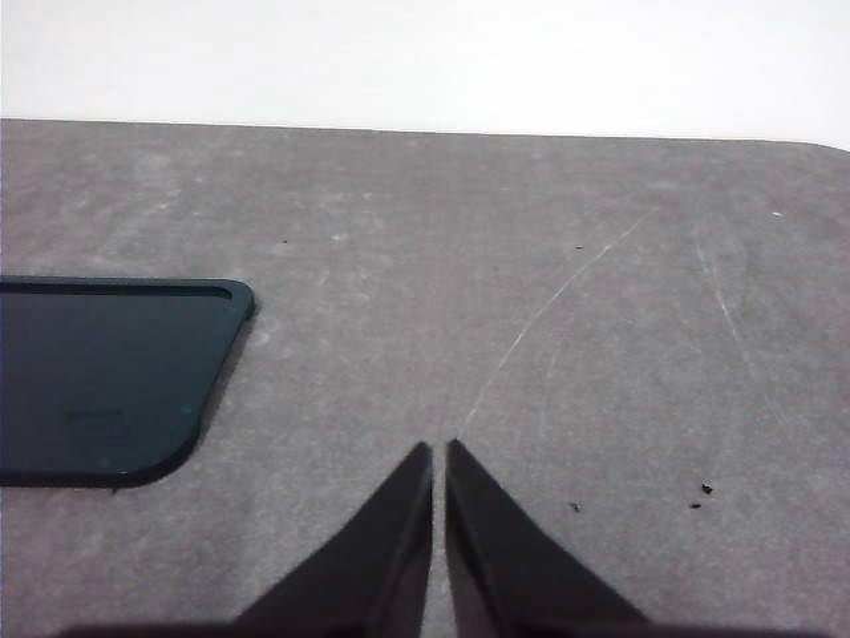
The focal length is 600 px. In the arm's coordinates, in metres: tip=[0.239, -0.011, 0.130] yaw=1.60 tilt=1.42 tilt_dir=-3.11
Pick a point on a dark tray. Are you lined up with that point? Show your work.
Dark tray: pixel (108, 386)
Going straight down, the gripper lands: below the image
Offset right in the image: about -0.167 m
Offset up in the image: about 0.152 m
Image right, in the arm's axes = (cos(yaw), sin(yaw)) = (cos(1.60), sin(1.60)) = (-0.029, 1.000)
Image up, in the arm's axes = (-sin(yaw), cos(yaw)) = (-1.000, -0.029)
Move = offset right * image right + offset up * image up = -0.167 * (-0.029, 1.000) + 0.152 * (-1.000, -0.029) = (-0.147, -0.171) m
Target = tip + move = (0.239, -0.011) + (-0.147, -0.171) = (0.092, -0.182) m
Length of the move = sqrt((-0.147)^2 + (-0.171)^2) = 0.225 m
Lined up (within 0.02 m)? 0.225 >= 0.02, so no
